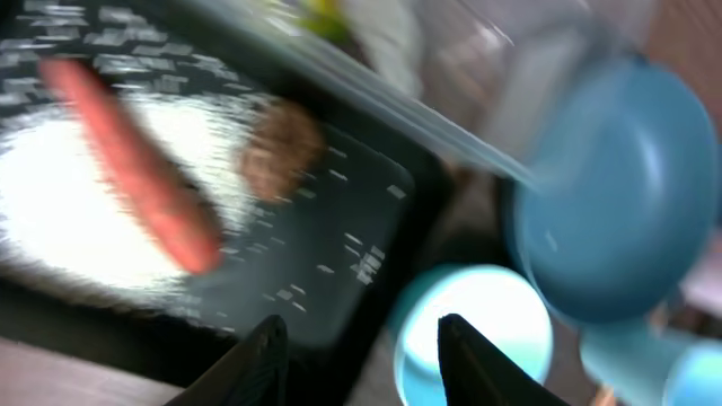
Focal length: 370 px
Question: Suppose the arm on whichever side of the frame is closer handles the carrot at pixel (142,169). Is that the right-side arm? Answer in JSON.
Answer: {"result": "no"}

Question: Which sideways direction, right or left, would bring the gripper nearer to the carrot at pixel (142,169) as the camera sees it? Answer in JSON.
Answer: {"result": "left"}

